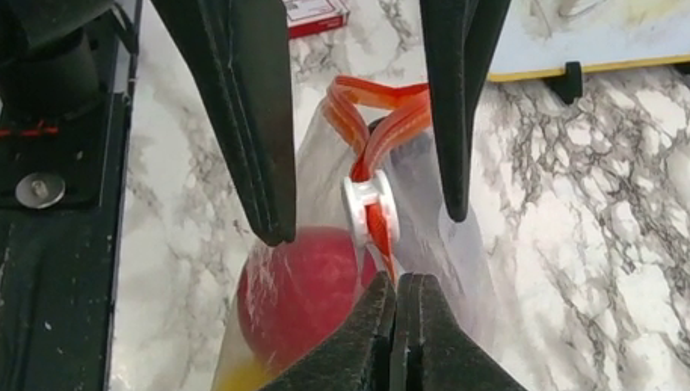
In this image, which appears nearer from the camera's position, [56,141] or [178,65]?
[56,141]

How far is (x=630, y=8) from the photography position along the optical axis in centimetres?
55.4

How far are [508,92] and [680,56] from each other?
6.72 inches

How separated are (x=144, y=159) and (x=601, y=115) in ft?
1.23

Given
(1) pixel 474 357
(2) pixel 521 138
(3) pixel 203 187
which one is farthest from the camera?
(2) pixel 521 138

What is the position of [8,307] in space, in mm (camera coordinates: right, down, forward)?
(-198, 67, 417)

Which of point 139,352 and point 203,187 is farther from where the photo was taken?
point 203,187

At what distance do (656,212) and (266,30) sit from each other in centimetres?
42.2

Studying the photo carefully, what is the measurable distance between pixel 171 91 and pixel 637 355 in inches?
15.71

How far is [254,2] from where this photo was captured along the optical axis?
163mm

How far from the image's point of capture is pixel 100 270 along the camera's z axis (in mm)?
435

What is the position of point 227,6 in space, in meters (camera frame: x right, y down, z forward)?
(-0.024, -0.040, 0.143)

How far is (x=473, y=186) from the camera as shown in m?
0.50

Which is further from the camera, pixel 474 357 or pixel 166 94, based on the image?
pixel 166 94

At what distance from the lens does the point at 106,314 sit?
418mm

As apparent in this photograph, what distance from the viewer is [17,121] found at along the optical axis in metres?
0.49

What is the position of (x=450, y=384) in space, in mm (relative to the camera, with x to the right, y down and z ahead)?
(13, 24, 81)

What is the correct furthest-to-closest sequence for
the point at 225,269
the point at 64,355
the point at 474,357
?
the point at 225,269 > the point at 64,355 > the point at 474,357

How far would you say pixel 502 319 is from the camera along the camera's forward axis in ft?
1.41

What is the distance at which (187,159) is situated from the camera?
49.6 centimetres

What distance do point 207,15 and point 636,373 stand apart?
1.252 ft

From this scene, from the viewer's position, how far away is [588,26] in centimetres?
54.6

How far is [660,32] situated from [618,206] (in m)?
0.19
